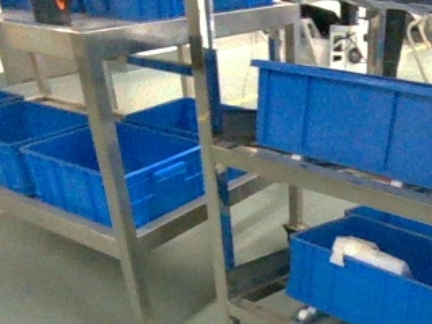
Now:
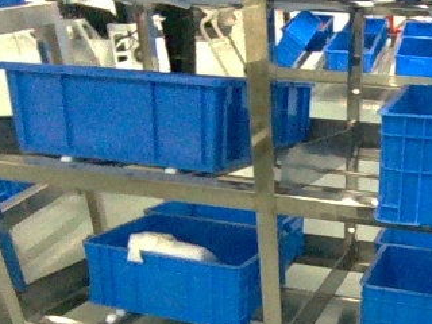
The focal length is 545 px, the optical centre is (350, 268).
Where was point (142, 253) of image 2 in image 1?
[345, 257]
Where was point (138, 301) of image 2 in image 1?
[331, 303]
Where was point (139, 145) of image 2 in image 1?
[370, 153]
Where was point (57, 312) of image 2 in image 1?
[254, 297]
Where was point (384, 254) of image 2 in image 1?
out of view
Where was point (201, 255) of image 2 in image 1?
[401, 270]
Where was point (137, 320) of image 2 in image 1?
[324, 320]
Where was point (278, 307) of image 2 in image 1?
out of view
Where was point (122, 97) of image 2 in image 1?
[363, 104]
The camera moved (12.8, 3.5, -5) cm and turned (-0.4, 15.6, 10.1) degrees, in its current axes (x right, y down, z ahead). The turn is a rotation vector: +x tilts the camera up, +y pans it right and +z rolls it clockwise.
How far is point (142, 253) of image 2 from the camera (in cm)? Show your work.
In image 1: (345, 257)
Lens distortion: small
Without the rotation = (345, 257) rotated by (0.4, -15.6, -10.1) degrees = (191, 267)
Shift in x = 191 - 142 = 49 px
Pixels from centre = 191 - 350 = -159 px
Depth = (focal length * move right - pixels from centre * move ahead) / shift = (545 * 12.8 - (-159) * (-5)) / 49 = (6976 - 795) / 49 = 6181 / 49 = 126.1 cm
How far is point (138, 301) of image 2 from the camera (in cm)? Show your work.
In image 1: (331, 303)
Lens distortion: small
Without the rotation = (331, 303) rotated by (0.4, -15.6, -10.1) degrees = (185, 317)
Shift in x = 185 - 138 = 47 px
Pixels from centre = 185 - 350 = -165 px
Depth = (focal length * move right - pixels from centre * move ahead) / shift = (545 * 12.8 - (-165) * (-5)) / 47 = (6976 - 825) / 47 = 6151 / 47 = 130.9 cm
